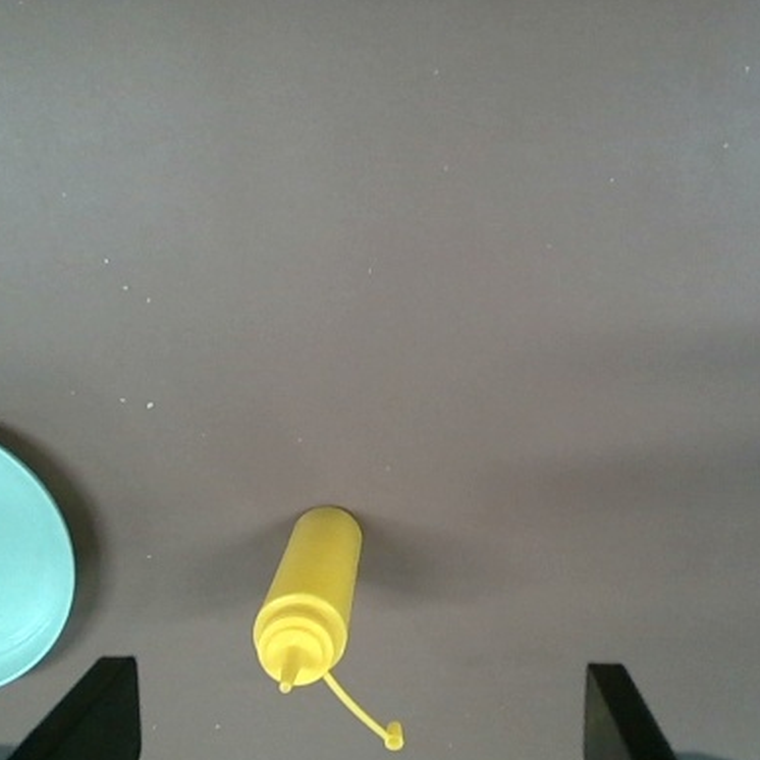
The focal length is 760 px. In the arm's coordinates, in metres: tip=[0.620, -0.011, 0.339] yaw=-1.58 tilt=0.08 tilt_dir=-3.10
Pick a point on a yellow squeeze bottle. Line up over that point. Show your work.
Yellow squeeze bottle: pixel (303, 617)
Going straight down, the gripper lands at: (395, 392)
Error right in the image: about -0.044 m
Error up in the image: about -0.086 m
Image right, in the arm's axes = (cos(yaw), sin(yaw)) = (cos(-1.58), sin(-1.58)) = (-0.009, -1.000)
Image up, in the arm's axes = (-sin(yaw), cos(yaw)) = (1.000, -0.009)
Move = error right * image right + error up * image up = -0.044 * (-0.009, -1.000) + (-0.086) * (1.000, -0.009) = (-0.086, 0.045) m
Goal = tip + move = (0.620, -0.011) + (-0.086, 0.045) = (0.534, 0.034) m
Distance to move = sqrt((-0.086)^2 + 0.045^2) = 0.097 m
Already lined up (within 0.02 m)? 0.097 >= 0.02, so no
